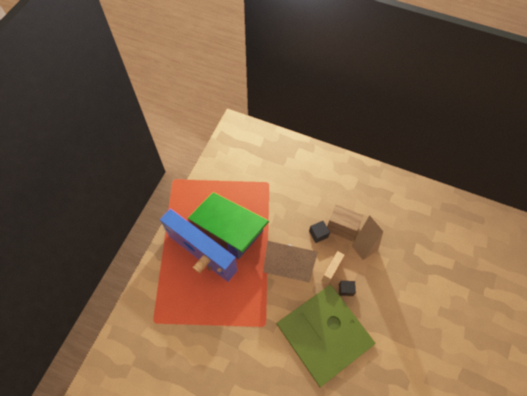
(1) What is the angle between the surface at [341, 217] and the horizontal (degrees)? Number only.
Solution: 0
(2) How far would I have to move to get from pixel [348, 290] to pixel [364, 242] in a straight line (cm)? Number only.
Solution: 12
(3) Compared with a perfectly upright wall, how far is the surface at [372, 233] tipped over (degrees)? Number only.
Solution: 0
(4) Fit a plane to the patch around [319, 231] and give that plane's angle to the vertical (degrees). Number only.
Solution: 89
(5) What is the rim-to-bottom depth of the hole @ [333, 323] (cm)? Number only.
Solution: 1
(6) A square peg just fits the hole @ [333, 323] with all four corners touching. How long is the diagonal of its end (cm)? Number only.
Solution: 3
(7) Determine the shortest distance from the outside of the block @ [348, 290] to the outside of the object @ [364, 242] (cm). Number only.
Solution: 7
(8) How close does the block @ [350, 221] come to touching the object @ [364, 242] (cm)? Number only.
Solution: 1
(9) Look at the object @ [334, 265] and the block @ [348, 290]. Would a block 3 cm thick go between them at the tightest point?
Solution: Nope.
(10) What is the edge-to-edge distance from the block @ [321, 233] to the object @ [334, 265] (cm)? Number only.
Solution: 5
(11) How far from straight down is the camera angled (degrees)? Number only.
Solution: 26
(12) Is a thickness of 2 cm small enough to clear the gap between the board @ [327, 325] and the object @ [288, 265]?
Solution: Yep.
